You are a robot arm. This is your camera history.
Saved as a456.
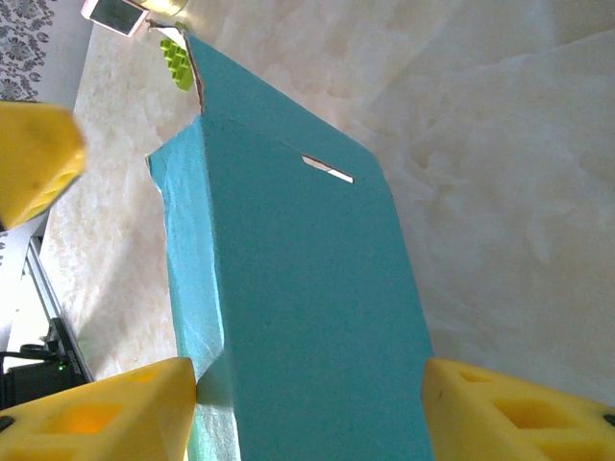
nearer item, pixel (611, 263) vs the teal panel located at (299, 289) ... The teal panel located at (299, 289)
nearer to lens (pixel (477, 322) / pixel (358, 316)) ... Pixel (358, 316)
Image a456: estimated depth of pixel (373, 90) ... 21.6 cm
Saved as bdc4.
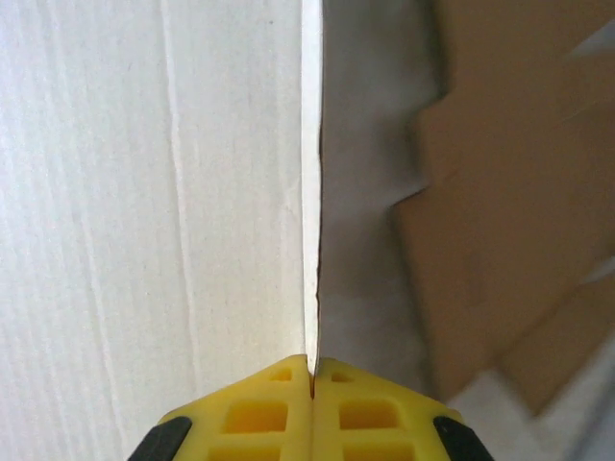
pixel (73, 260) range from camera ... 14.0 cm
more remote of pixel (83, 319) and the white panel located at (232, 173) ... The white panel located at (232, 173)
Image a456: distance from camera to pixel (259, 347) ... 8.7 cm
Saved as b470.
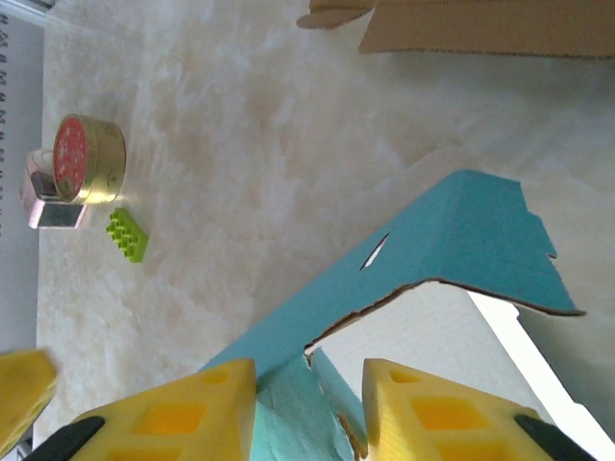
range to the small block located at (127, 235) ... 38.6 cm
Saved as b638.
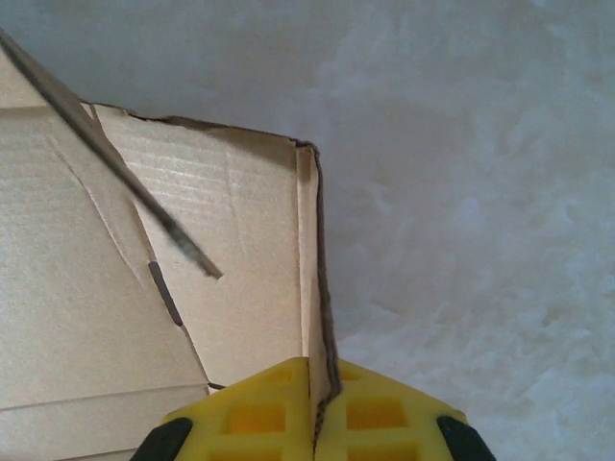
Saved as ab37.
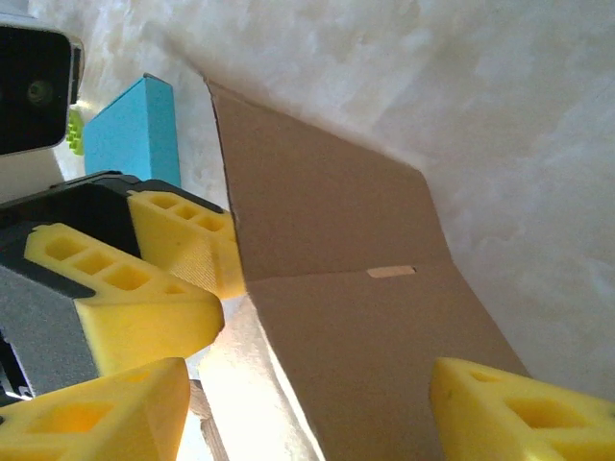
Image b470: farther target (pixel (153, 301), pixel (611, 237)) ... Pixel (153, 301)
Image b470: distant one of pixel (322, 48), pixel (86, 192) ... Pixel (86, 192)
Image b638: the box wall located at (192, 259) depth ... 18.0 cm
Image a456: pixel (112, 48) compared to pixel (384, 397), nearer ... Pixel (384, 397)
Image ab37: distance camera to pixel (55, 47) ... 12.6 cm
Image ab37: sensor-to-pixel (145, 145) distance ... 34.8 cm
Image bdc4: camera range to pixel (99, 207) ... 14.2 cm
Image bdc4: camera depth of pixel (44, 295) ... 13.6 cm
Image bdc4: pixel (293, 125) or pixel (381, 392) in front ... Pixel (381, 392)
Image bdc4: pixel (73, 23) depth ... 13.2 cm
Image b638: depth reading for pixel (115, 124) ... 16.1 cm
